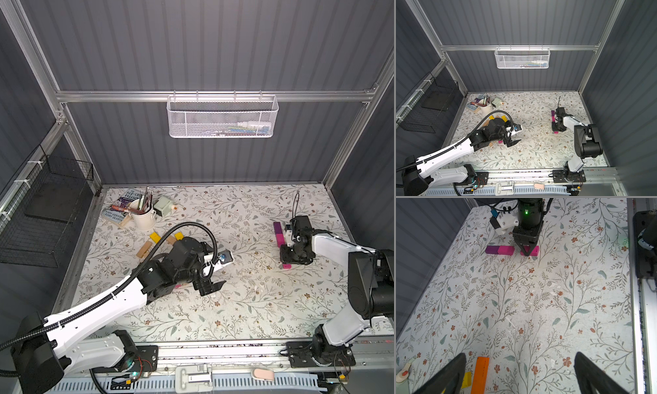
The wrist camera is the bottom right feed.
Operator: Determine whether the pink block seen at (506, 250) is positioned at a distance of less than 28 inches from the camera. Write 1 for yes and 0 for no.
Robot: 1
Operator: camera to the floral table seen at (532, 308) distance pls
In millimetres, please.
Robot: Looks like 308 millimetres.
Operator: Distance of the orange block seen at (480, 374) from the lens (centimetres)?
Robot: About 26.2 centimetres.
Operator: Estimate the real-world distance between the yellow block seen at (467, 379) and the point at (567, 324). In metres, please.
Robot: Best guess: 0.280 metres.
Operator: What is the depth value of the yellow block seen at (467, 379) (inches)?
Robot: I'd estimate 10.5 inches.
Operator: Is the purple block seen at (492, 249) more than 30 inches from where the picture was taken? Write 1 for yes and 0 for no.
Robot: 0
